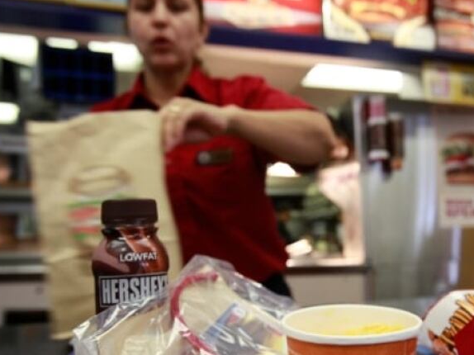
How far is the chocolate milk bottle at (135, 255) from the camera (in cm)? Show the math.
Endpoints: (129, 198), (129, 302)
Real size ≈ 10.1 cm
Apparent size = 302 − 198 = 104 px
Focal length ≈ 510 px
Depth = focal length × real size / apparent size = 510 × 10.1 / 104 = 49.5 cm
